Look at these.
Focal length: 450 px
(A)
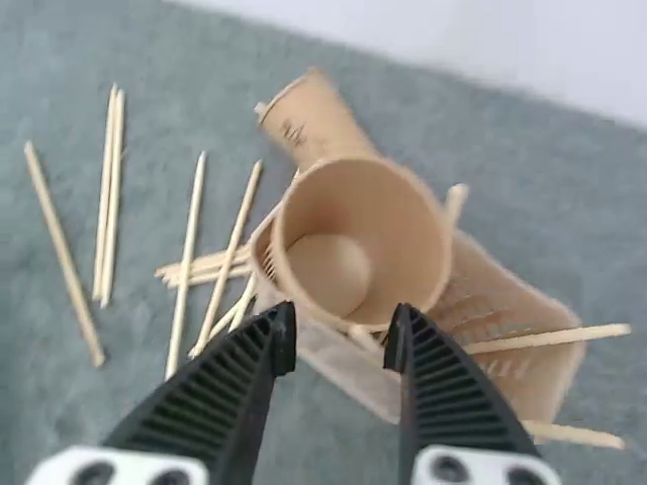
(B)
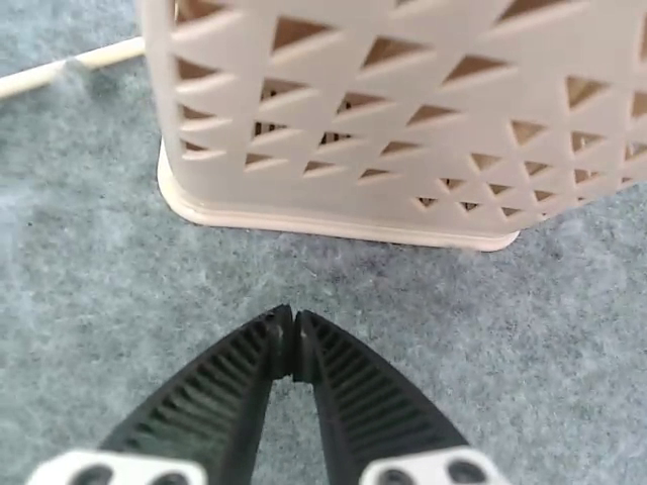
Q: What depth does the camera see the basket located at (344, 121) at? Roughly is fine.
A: In camera coordinates, the basket located at (344, 121) has a depth of 10cm.
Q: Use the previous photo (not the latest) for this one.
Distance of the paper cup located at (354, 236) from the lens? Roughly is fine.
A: The camera sees the paper cup located at (354, 236) at a depth of 26cm.
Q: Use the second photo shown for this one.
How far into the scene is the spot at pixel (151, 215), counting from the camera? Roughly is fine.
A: The distance from the camera to the spot at pixel (151, 215) comes out to 15cm.
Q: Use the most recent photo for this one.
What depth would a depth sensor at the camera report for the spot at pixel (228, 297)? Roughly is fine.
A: By my estimate, the spot at pixel (228, 297) is 15cm from the camera.
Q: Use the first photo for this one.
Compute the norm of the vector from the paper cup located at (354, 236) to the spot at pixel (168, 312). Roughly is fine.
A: In the real scene, the paper cup located at (354, 236) and the spot at pixel (168, 312) are separated by 17cm, point to point.
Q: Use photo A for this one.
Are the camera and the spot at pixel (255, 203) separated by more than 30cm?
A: yes
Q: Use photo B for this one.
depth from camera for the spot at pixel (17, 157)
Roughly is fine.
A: The distance between the lens and the spot at pixel (17, 157) is 15cm.
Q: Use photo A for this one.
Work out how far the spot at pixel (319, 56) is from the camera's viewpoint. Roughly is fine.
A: The spot at pixel (319, 56) lies at roughly 47cm from the camera.
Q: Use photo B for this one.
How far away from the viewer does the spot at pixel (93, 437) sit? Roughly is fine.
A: The distance between the lens and the spot at pixel (93, 437) is 13cm.
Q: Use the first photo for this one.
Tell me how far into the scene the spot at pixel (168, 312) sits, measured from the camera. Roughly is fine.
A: Relative to the camera, the spot at pixel (168, 312) sits at a depth of 34cm.
